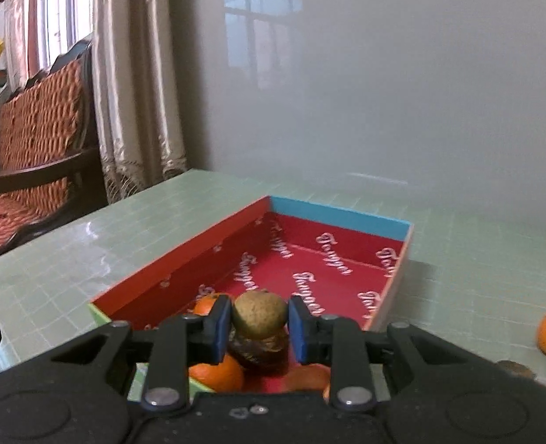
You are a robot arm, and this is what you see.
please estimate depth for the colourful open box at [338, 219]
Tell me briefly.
About 13.4 in from the camera.
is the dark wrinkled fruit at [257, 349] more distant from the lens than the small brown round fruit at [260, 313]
Yes.
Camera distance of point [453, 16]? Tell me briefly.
Point [453, 16] sits about 14.4 in away.
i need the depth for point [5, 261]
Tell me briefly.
Approximately 13.9 in.
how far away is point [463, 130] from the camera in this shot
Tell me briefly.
Maybe 16.9 in.
